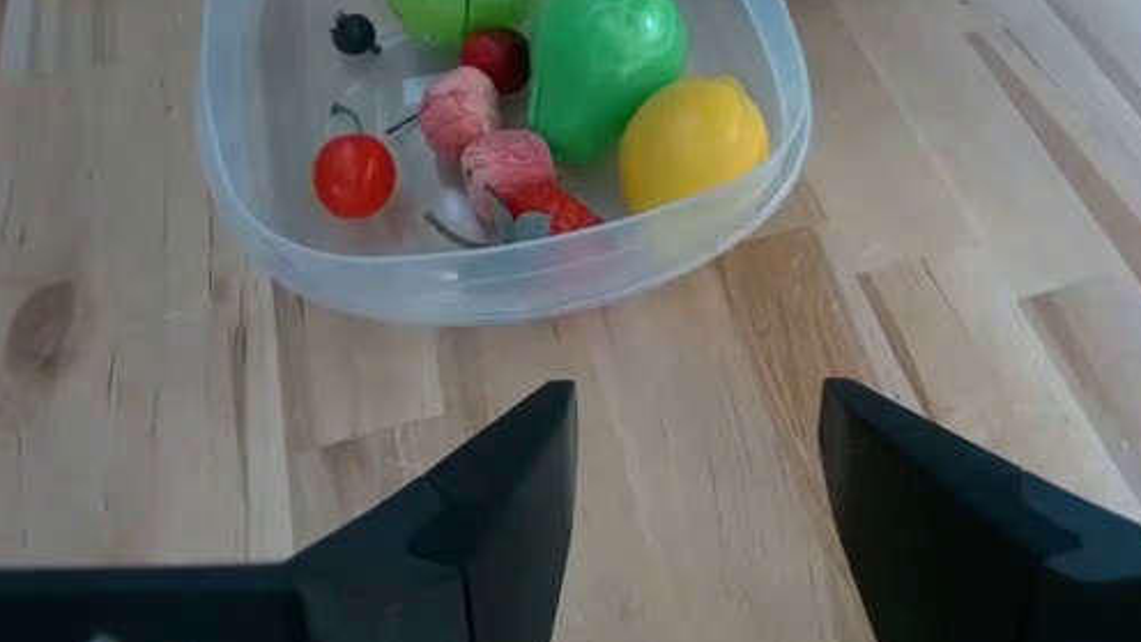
The tupperware at (504, 97) and the yellow lemon at (693, 141): distance? Roughly is fine. Answer: About 3 inches.
Could you tell me whether the yellow lemon at (693, 141) would fit into a gap 3 inches wide? True or false? Answer: True.
Give me the range from the camera to the tupperware at (504, 97). Roughly is fine. Answer: About 10 inches from the camera.
